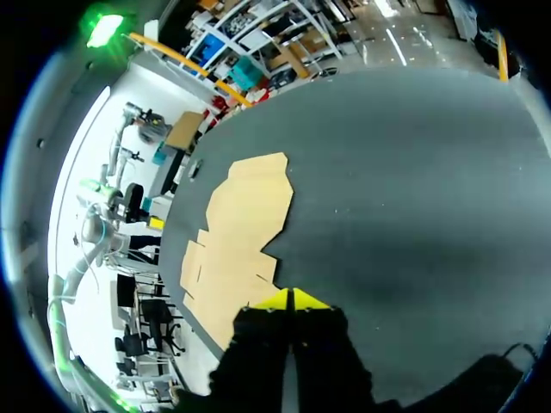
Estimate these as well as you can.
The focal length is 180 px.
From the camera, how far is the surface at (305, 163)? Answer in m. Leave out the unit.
0.283

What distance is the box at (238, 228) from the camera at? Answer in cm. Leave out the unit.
33.8

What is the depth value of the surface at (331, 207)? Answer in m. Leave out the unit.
0.232

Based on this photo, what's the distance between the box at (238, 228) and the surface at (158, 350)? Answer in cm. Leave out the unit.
268.8

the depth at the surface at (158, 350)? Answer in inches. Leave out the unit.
58.7

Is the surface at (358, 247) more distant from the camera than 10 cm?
Yes.

